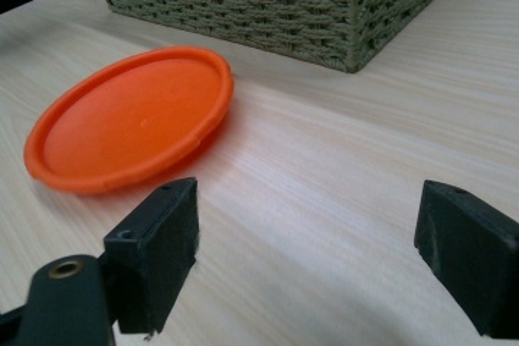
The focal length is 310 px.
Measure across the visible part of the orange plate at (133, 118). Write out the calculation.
Real span ≈ 14.1 cm
Edges: (29, 171), (230, 70)
Span in pixels = √((230 - 29)² + (171 - 70)²) = 225 px
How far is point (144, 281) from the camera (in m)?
0.065
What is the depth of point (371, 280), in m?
0.135
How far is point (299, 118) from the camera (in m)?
0.212
